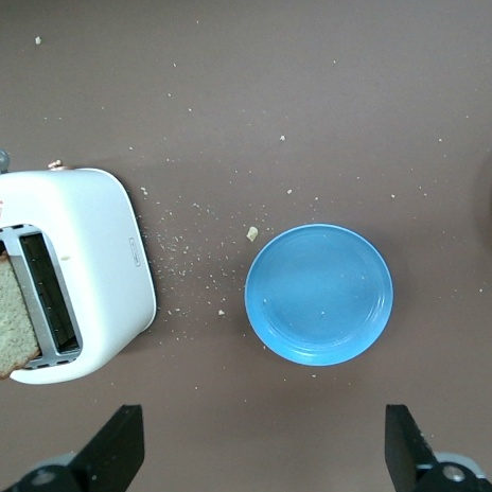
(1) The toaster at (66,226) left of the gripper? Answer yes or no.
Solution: Yes.
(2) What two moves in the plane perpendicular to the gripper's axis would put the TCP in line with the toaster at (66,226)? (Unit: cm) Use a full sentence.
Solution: The alignment correction needed for the toaster at (66,226) in the gripper frame is 21.2 centimetres to the left and 7.2 centimetres up.
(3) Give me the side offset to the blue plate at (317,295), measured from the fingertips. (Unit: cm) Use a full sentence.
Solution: The TCP must translate sideways to align with the blue plate at (317,295), by 4.5 centimetres to the right.
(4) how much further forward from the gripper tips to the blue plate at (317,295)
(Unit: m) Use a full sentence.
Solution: Counting only the direction the gripper points, the blue plate at (317,295) is ahead of the jaw tips by 0.401 metres.
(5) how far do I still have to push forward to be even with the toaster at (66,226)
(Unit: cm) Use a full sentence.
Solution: Measured along the approach axis, the fingertips are short of the toaster at (66,226) by 24.3 centimetres.
